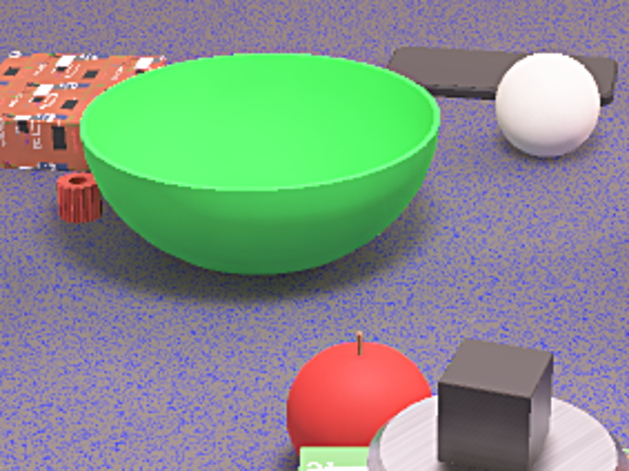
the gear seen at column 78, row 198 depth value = 97.9 cm.
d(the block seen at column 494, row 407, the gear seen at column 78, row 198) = 48.2 cm.
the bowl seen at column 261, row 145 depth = 101.7 cm.
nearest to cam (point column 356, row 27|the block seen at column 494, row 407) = The block seen at column 494, row 407.
